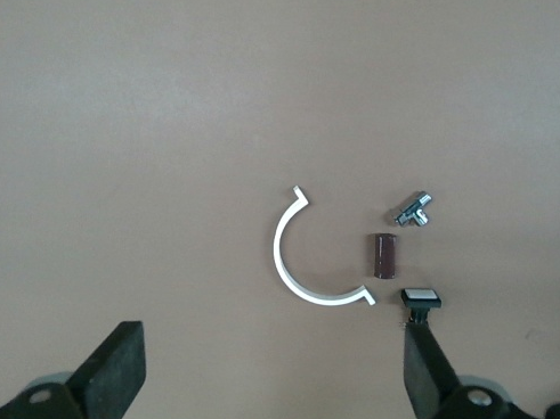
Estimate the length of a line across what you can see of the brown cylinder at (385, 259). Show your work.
Real size ≈ 6.3 cm
Endpoints: (385, 233), (385, 278)
Size in the image = 278 − 233 = 45 px
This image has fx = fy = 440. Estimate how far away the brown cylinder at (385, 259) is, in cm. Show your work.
Depth = focal length × real size ÷ size in the image = 440 × 6.3 ÷ 45 = 61.6 cm
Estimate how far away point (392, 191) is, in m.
0.640
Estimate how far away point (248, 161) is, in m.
0.636
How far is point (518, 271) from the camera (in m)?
0.649
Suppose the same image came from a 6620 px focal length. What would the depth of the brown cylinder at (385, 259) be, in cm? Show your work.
Depth = focal length × real size ÷ size in the image = 6620 × 6.3 ÷ 45 = 926.8 cm
